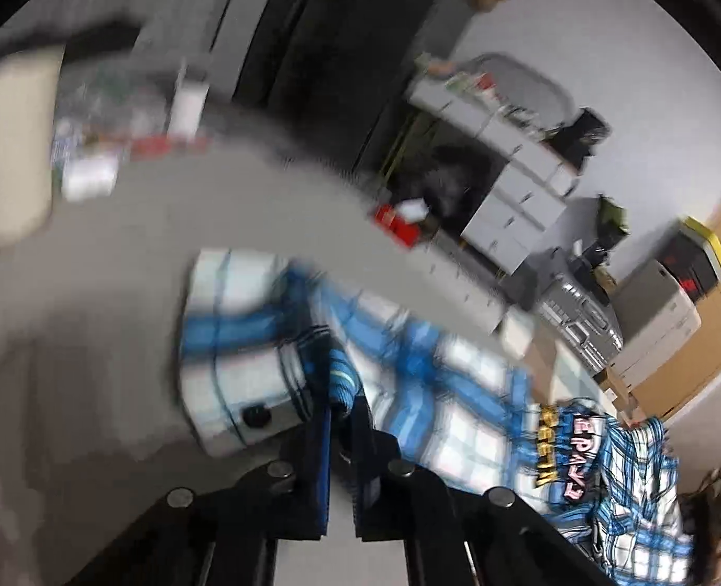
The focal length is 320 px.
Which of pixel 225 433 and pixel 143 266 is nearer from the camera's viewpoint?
pixel 225 433

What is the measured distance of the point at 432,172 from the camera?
5.183ft

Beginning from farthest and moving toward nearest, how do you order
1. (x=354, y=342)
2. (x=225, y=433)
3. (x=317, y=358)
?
(x=354, y=342), (x=317, y=358), (x=225, y=433)

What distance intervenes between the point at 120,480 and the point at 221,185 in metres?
0.24

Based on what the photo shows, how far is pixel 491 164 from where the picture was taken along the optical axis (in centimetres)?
144.2

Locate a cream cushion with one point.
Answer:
[9,147]

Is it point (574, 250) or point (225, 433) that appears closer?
point (225, 433)

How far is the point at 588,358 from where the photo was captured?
3.728 feet

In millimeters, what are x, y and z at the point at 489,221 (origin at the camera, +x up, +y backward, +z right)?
(351, -1443, 612)

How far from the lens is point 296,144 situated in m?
1.83

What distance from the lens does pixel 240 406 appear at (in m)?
0.12

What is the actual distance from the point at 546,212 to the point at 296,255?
4.709ft

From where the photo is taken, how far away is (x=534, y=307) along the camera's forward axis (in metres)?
1.25

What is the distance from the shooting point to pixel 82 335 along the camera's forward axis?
10.8cm

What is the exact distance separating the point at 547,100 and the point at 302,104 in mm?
1392

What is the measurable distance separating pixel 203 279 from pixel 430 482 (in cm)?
14.4

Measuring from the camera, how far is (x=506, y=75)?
1.36 metres

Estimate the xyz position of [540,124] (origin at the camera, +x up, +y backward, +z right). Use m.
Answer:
(0.864, -1.289, 0.900)
